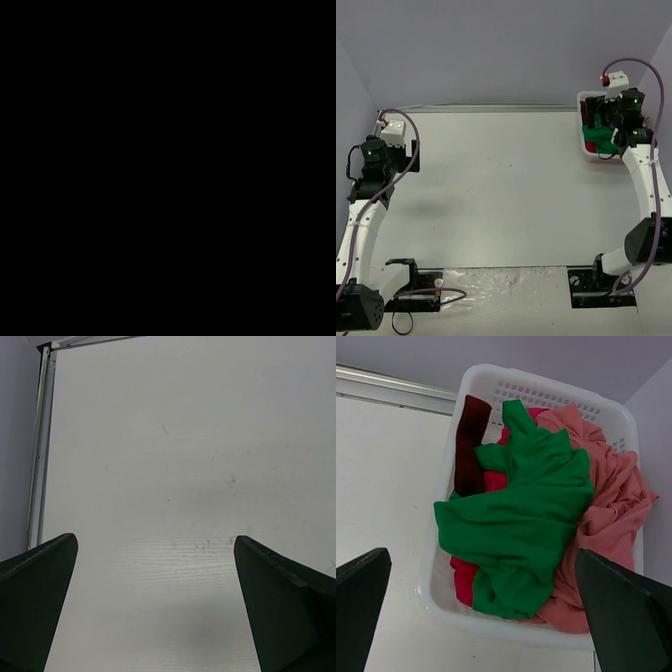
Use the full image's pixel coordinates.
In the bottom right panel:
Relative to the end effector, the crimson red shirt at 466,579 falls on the left.
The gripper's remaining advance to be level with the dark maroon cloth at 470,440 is 24.9 cm.
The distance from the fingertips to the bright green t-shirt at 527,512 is 17.6 cm.
